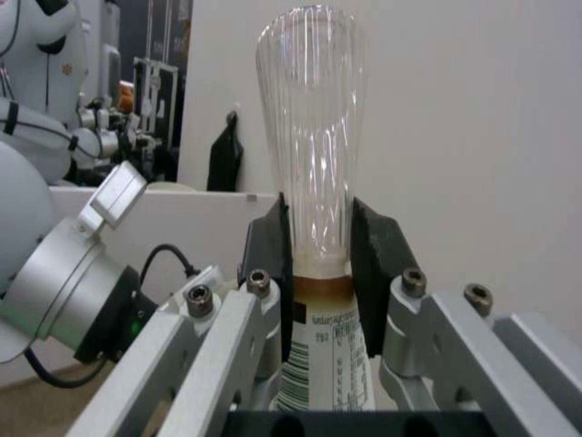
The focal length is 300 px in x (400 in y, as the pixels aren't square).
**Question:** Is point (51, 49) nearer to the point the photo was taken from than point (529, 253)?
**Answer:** no

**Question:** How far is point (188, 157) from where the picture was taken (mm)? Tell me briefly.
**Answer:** The depth is 2046 mm.

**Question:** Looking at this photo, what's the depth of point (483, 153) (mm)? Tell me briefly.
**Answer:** Roughly 711 mm from the viewpoint.

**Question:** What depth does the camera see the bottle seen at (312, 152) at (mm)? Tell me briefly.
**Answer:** I'd say 121 mm.

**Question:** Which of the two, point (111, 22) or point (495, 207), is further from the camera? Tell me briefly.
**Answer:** Point (111, 22) is more distant.

